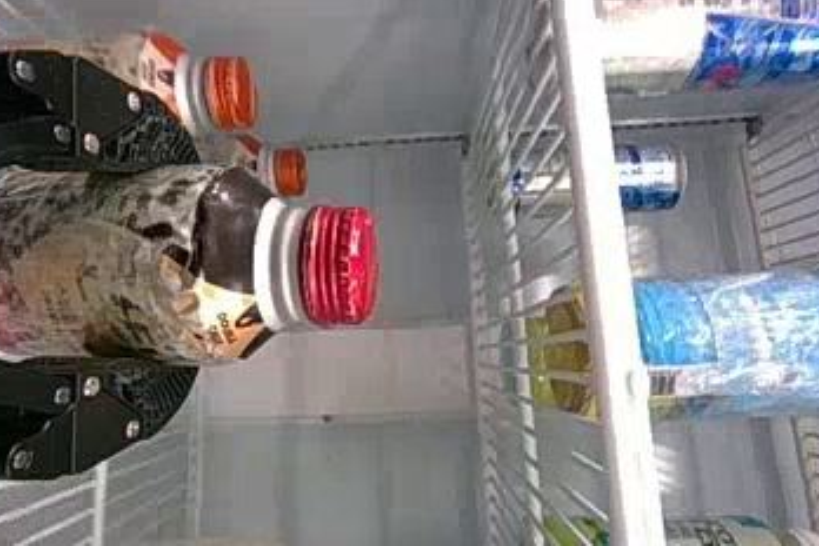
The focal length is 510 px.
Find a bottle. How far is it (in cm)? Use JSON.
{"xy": [163, 264], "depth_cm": 14.3}
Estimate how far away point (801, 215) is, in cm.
45.9
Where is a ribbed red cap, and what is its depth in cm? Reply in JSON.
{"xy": [340, 260], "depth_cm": 15.1}
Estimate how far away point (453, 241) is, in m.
0.521
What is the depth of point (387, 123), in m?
0.491
